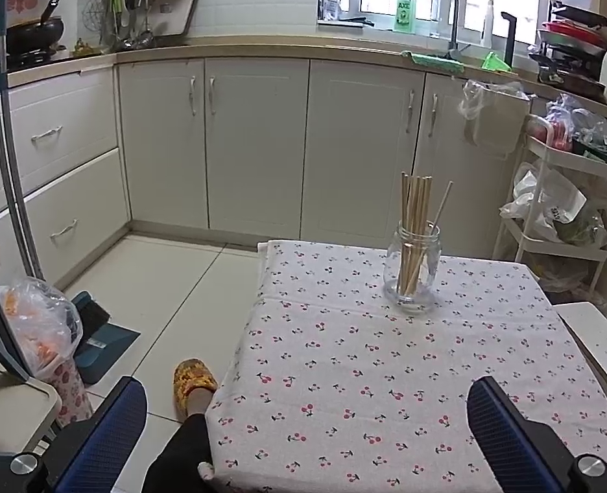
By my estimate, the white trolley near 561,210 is nine hundred ninety millimetres from the camera.
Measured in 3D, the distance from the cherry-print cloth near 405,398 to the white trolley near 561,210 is eight hundred eighty-three millimetres.
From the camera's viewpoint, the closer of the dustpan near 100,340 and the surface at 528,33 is the dustpan near 100,340.
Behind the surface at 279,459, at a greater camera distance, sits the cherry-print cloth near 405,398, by eighty-six millimetres.
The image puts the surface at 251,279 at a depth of one thousand four hundred twenty-five millimetres.
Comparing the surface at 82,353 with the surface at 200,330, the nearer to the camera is the surface at 82,353.
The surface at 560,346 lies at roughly five hundred twenty-two millimetres from the camera.
